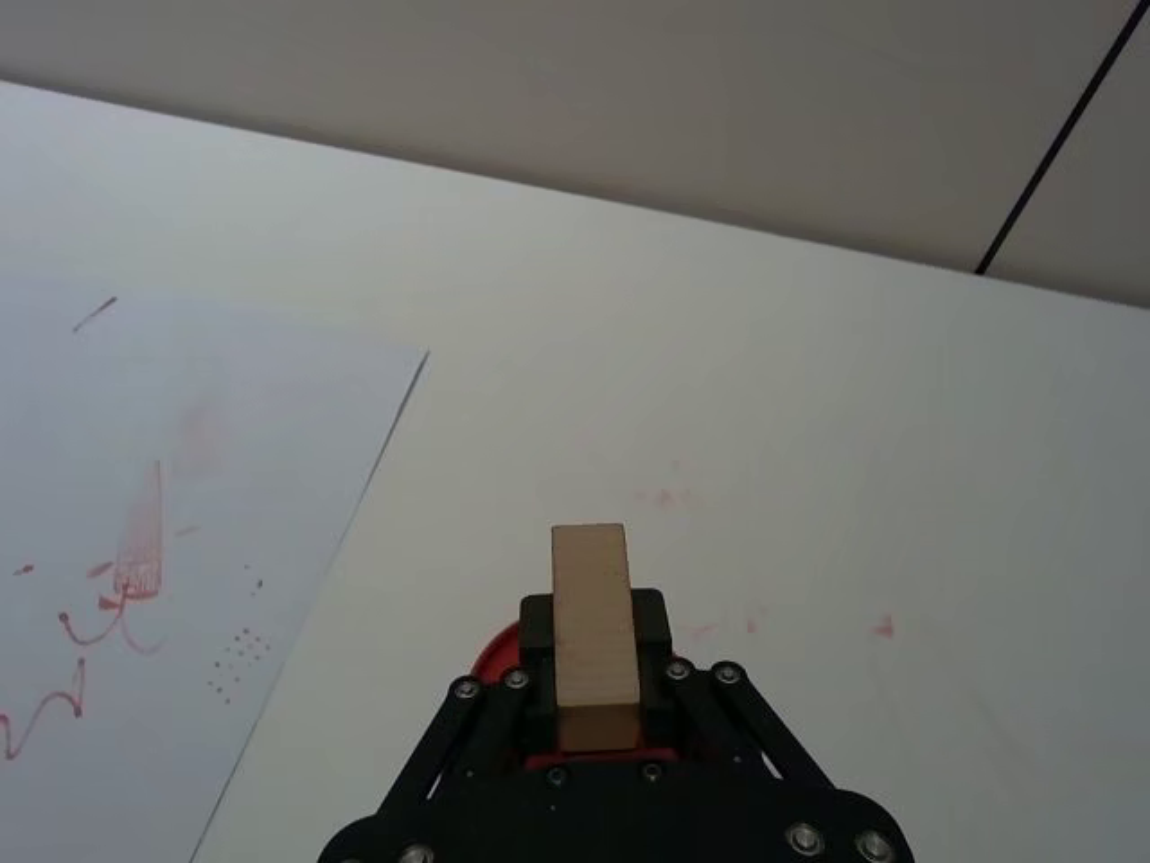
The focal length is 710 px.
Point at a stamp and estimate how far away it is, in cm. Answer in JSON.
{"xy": [593, 612], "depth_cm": 15.3}
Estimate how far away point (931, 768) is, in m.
0.204
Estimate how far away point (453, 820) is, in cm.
10.1
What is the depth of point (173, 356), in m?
0.261
